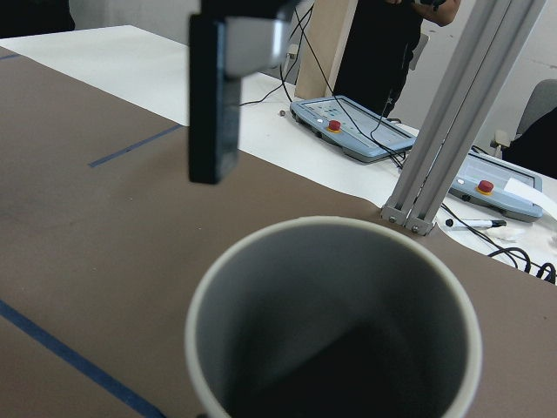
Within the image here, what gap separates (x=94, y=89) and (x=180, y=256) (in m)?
0.472

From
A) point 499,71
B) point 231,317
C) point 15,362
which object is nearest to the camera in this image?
point 231,317

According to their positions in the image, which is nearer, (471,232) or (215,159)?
(215,159)

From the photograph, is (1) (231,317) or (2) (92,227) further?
(2) (92,227)

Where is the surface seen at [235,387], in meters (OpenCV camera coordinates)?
(-0.017, 0.068, 0.153)

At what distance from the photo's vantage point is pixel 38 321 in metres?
0.339

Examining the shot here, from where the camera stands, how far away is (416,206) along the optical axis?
0.533 m

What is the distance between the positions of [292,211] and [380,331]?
1.299 ft

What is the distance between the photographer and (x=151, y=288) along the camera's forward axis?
393 millimetres

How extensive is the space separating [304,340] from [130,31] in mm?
1523

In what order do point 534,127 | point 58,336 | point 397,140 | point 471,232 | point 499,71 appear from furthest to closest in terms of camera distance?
point 534,127
point 397,140
point 471,232
point 499,71
point 58,336

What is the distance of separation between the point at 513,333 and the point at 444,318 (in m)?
0.394

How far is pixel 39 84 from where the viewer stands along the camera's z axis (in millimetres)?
715

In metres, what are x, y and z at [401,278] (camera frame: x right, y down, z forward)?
(0.042, 0.024, 0.137)

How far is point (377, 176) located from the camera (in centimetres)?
89.4

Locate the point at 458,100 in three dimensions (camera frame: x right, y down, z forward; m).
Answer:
(0.200, -0.120, 0.451)

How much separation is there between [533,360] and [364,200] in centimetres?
28.2

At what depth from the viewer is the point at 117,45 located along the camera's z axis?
127.0cm

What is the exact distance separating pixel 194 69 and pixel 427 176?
1.447ft

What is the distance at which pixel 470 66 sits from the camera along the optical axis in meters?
0.431

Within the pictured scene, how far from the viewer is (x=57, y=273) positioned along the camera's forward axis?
385 millimetres

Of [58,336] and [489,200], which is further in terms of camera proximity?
[489,200]

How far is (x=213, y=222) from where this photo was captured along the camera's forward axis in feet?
1.622
